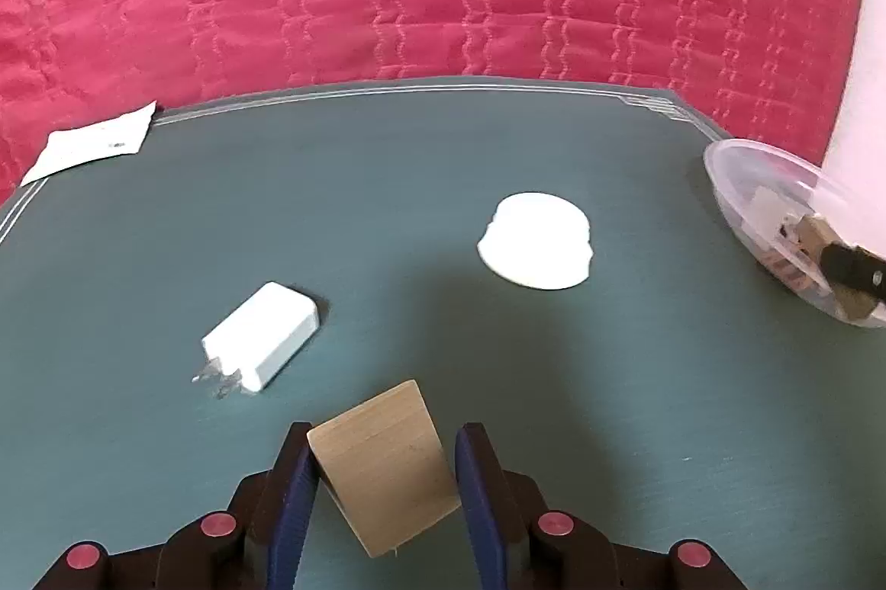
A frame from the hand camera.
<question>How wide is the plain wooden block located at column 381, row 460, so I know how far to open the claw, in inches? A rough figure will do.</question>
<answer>1in</answer>
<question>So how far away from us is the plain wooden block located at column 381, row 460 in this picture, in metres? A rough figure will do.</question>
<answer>0.11m</answer>
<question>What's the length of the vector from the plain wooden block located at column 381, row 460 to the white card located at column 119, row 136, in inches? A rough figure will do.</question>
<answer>18in</answer>
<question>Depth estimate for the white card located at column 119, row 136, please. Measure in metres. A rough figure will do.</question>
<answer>0.40m</answer>
